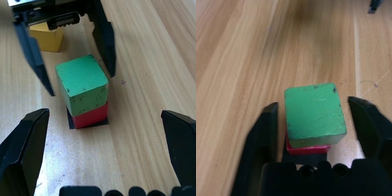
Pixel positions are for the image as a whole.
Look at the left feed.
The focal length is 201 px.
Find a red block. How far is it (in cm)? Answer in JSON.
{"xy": [88, 116], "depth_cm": 22.9}
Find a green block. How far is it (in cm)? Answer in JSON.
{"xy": [81, 82], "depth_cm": 19.3}
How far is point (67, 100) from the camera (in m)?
0.199
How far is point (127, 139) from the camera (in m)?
0.239
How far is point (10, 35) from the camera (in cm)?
33.1
